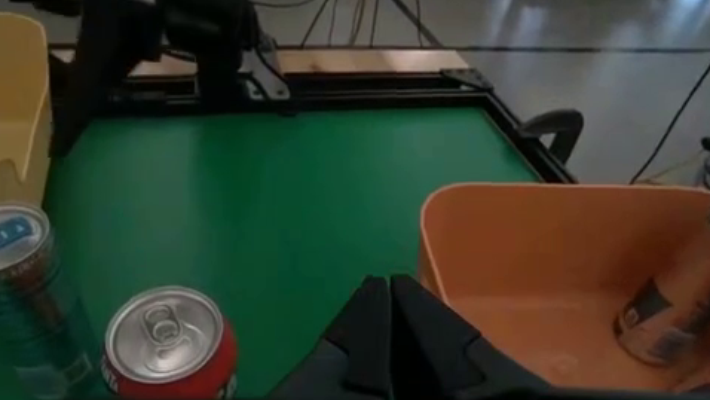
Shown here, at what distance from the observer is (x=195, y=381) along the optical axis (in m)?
0.215

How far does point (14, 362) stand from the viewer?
27.2 cm

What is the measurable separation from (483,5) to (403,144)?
11.527ft

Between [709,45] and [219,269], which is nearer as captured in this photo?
[219,269]

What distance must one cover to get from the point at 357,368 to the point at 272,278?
0.358 meters

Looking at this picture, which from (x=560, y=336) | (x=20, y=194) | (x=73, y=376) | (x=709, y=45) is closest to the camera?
(x=73, y=376)

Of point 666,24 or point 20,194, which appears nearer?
point 20,194

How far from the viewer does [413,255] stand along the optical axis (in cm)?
45.9

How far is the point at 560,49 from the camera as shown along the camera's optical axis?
3.220 m

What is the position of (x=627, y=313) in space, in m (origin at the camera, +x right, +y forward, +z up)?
(0.224, 0.405, -0.093)

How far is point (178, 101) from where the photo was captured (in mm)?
578

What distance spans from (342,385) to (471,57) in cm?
310.5

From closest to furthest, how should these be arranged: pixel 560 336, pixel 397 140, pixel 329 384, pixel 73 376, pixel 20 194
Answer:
1. pixel 329 384
2. pixel 73 376
3. pixel 20 194
4. pixel 560 336
5. pixel 397 140

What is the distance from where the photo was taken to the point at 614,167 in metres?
2.232

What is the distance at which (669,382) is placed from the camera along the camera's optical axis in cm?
38.7

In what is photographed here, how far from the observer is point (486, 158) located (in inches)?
23.76

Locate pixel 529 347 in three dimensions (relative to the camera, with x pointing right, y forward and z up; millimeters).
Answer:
(141, 396, -120)

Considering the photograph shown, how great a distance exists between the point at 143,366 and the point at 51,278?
86 millimetres

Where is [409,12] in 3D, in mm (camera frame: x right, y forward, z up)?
(346, 3179, 1211)

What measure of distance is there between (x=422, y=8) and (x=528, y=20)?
76.4 cm

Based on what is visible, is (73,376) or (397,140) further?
(397,140)

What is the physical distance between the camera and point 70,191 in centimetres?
45.6

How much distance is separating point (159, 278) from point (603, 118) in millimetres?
2670
